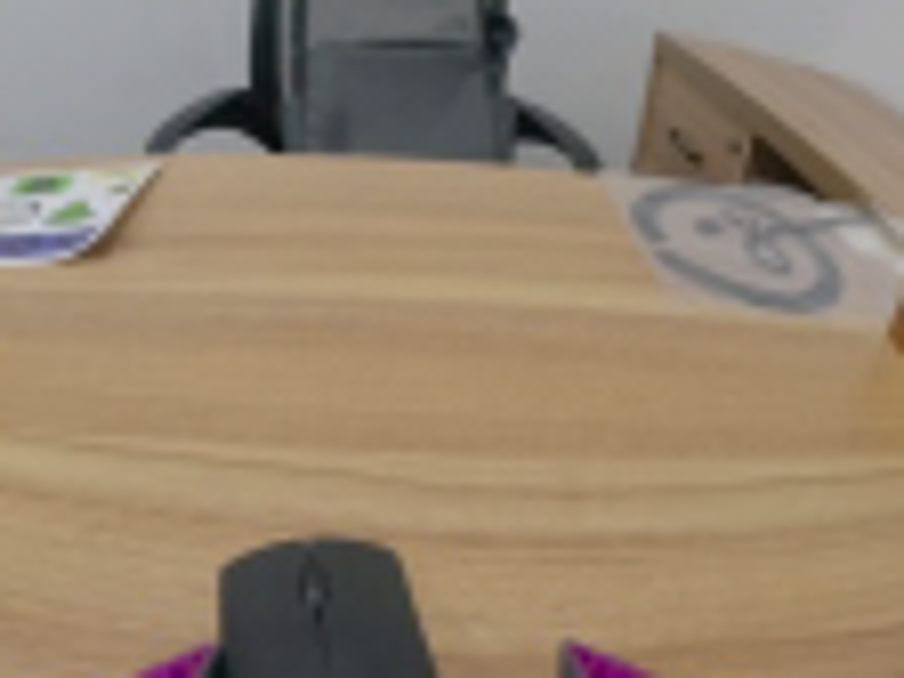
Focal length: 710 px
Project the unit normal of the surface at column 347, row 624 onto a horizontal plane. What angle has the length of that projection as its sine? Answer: 12°.
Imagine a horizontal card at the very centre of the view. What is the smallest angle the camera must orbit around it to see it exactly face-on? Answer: 54°.
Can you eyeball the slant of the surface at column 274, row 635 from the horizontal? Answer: 18°.
